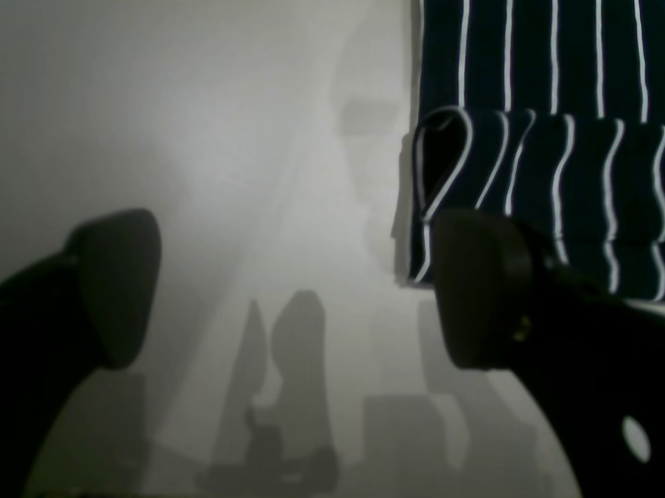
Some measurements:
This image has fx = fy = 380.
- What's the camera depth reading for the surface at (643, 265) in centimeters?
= 22.0
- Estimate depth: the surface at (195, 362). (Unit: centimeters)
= 20.2
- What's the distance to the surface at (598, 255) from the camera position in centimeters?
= 21.9
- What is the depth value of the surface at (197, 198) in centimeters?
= 21.1
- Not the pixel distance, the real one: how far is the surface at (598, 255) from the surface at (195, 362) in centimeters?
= 23.1
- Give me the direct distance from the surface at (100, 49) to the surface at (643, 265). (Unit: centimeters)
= 33.7
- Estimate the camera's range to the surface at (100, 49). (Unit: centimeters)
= 21.6
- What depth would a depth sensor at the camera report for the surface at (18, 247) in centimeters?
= 20.4
